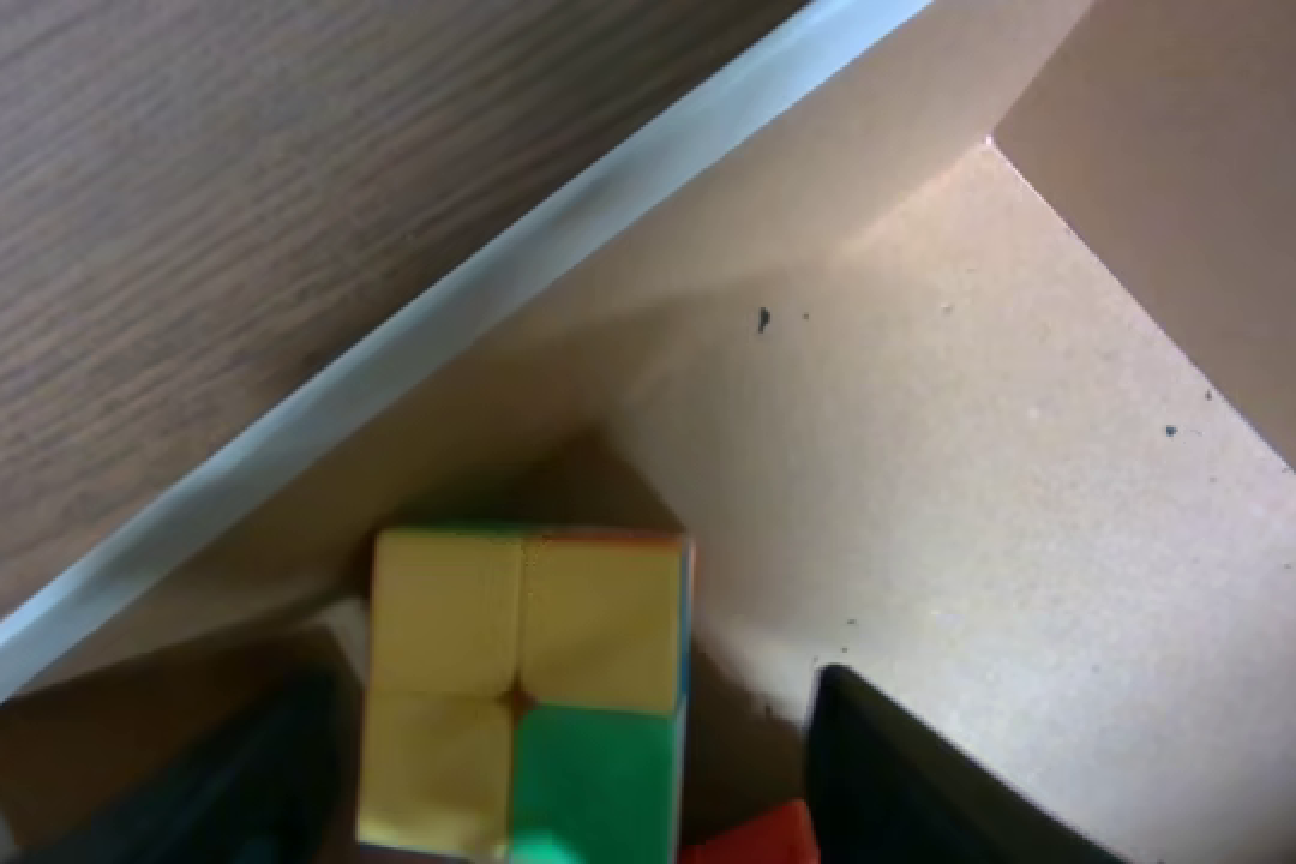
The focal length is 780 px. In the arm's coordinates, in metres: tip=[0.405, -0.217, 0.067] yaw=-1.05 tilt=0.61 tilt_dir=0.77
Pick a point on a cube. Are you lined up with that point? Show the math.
Cube: at (438, 745)
Where the gripper would land if lowered straight down: (571, 683)
Gap right in the picture ≈ -0.021 m
Gap up in the picture ≈ -0.010 m
Picture right, in the arm's axes = (cos(yaw), sin(yaw)) = (cos(-1.05), sin(-1.05)) = (0.498, -0.867)
Picture up, in the arm's axes = (-sin(yaw), cos(yaw)) = (0.867, 0.498)
Move = gap right * picture right + gap up * picture up = -0.021 * (0.498, -0.867) + (-0.010) * (0.867, 0.498) = (-0.019, 0.013) m
New position = tip + move = (0.405, -0.217) + (-0.019, 0.013) = (0.386, -0.204) m
Distance to move = sqrt((-0.019)^2 + 0.013^2) = 0.023 m
Lined up (within 0.02 m)? 0.023 >= 0.02, so no
